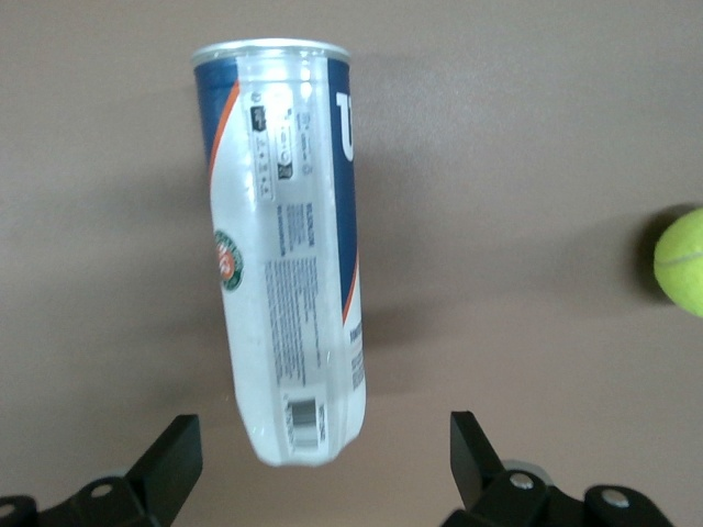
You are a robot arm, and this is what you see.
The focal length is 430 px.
Operator: In standard pixel coordinates, does the can at pixel [275, 99] have a larger x-coordinate than the tennis ball at pixel [679, 246]?
Robot: no
Operator: Does the tennis ball at pixel [679, 246] appear somewhere other than right of the photo's centre?
Robot: no
Operator: With y growing downward, would a filter keeping objects whose y is greater than the y of the can at pixel [275, 99] keep the tennis ball at pixel [679, 246]?
Robot: yes
